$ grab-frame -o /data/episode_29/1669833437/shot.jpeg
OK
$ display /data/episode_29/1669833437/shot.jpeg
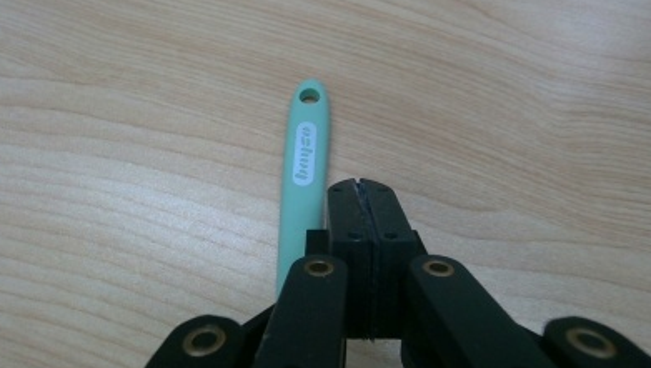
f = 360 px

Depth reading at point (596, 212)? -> about 4.7 inches
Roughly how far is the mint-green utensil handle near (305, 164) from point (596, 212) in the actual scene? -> about 3.9 inches
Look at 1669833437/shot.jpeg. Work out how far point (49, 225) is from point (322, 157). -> about 3.7 inches
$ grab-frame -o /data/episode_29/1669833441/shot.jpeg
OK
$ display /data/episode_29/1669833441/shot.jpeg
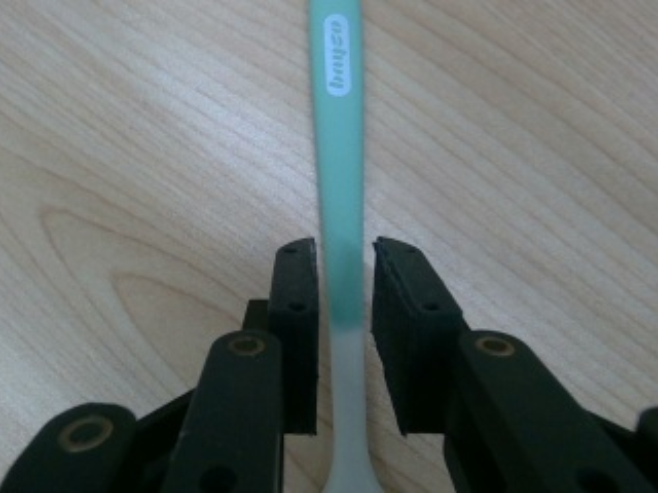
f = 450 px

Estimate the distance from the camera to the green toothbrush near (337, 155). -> about 5.0 inches
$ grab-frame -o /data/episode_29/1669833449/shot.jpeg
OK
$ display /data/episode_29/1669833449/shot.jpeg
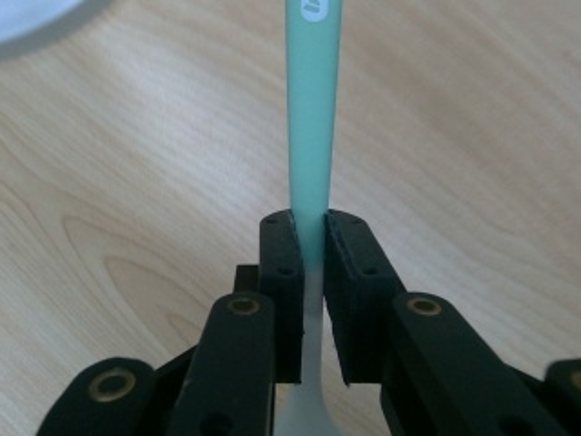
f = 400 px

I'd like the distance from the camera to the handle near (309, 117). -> about 3.4 inches
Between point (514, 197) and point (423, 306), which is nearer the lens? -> point (423, 306)
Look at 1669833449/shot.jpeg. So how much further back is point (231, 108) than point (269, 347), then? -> about 5.2 inches
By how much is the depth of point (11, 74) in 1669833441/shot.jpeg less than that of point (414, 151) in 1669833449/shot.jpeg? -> 2.6 inches
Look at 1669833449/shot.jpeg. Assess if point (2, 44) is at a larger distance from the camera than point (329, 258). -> yes
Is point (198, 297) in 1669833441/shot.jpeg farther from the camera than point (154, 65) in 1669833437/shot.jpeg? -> no
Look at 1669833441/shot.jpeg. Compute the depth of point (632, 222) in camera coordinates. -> about 5.3 inches
